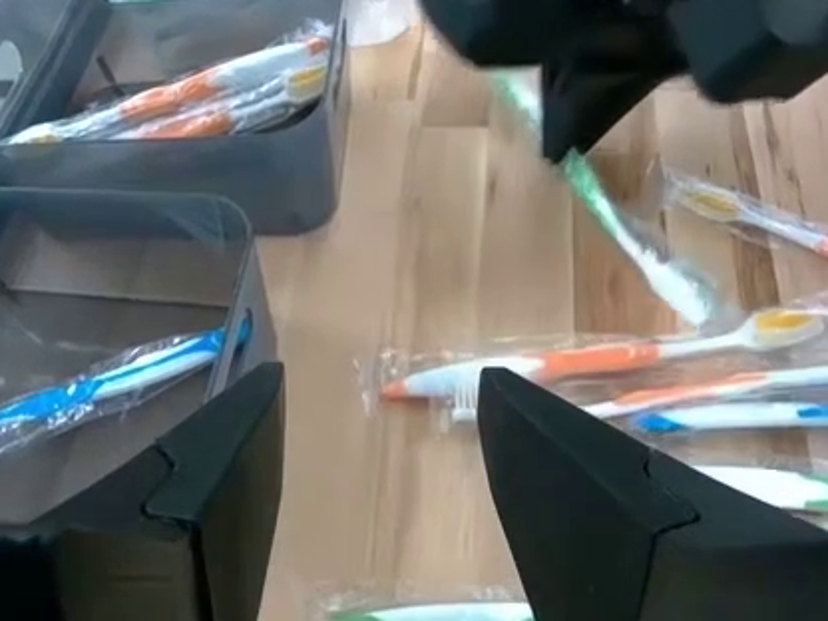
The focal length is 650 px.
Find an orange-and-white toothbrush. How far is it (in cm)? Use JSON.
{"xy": [775, 327], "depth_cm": 27.0}
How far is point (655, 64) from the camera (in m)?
0.277
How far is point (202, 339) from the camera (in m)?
0.305
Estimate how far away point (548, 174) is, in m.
0.339
